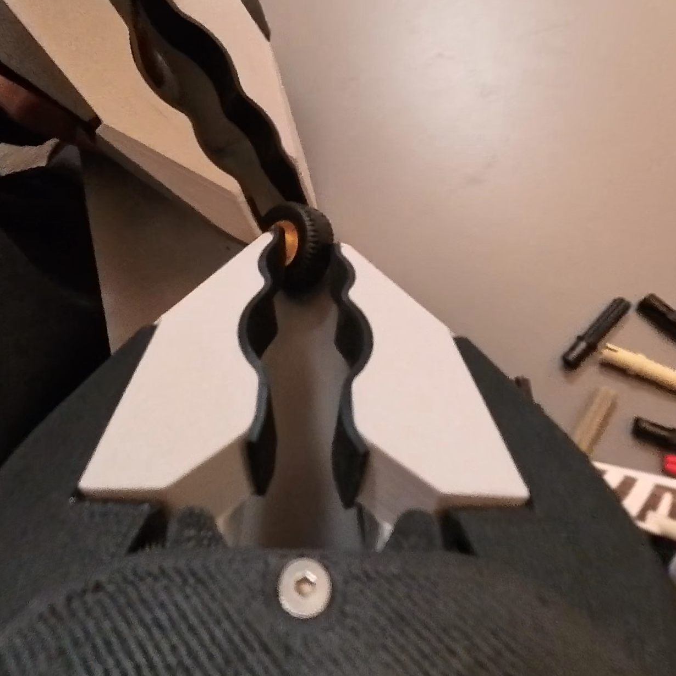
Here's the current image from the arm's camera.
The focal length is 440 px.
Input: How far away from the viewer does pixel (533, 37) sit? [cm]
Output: Approx. 15.2 centimetres
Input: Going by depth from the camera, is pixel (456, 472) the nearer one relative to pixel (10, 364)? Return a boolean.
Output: True
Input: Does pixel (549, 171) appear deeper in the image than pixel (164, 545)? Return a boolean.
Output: True
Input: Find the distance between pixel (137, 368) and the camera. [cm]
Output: Approx. 8.3 centimetres
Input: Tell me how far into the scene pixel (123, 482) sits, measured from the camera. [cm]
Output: Approx. 6.6 centimetres
